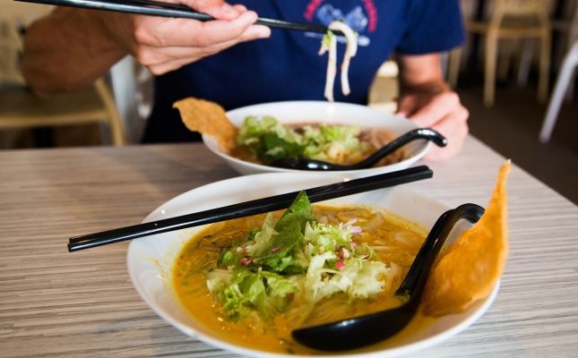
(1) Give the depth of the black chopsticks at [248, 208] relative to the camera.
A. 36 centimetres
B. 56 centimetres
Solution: B. 56 centimetres
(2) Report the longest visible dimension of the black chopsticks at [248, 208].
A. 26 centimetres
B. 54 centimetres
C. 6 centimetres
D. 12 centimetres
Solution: A. 26 centimetres
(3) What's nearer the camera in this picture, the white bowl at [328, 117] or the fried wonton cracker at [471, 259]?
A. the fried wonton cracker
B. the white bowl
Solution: A. the fried wonton cracker
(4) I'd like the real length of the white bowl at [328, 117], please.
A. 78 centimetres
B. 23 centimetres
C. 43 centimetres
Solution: B. 23 centimetres
